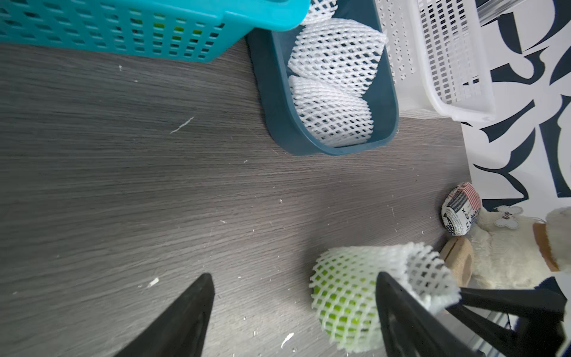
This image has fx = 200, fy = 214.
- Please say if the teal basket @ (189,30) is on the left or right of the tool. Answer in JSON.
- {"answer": "left"}
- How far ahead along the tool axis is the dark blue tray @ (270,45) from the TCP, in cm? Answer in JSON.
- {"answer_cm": 12.4}
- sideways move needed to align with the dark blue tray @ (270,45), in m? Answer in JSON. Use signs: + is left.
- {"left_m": 0.016}
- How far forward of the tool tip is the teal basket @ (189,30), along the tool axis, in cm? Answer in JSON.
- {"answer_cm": 8.7}
